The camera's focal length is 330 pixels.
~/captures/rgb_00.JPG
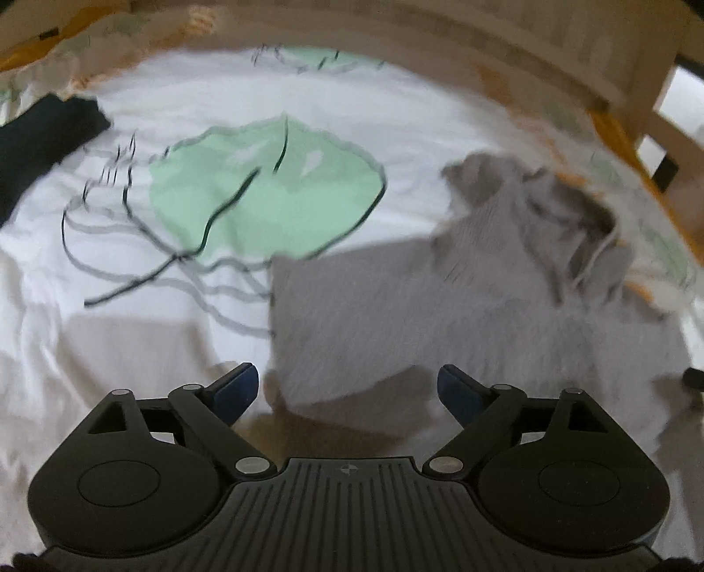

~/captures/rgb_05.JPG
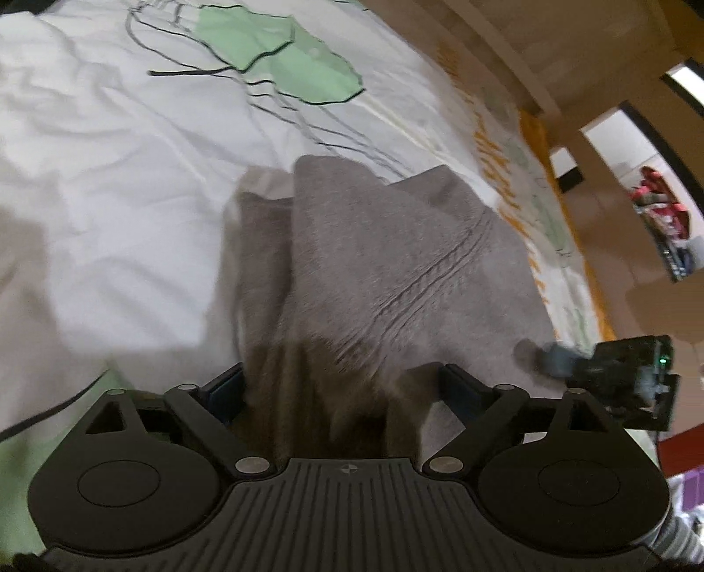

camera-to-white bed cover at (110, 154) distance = 0.12 metres
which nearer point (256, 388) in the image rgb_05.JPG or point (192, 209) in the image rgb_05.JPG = point (256, 388) in the image rgb_05.JPG
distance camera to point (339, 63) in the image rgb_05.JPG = 0.33 metres
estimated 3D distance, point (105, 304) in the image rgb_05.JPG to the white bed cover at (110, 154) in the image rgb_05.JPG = 0.08 metres
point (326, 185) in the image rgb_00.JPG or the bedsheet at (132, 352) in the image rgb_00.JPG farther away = point (326, 185) in the image rgb_00.JPG
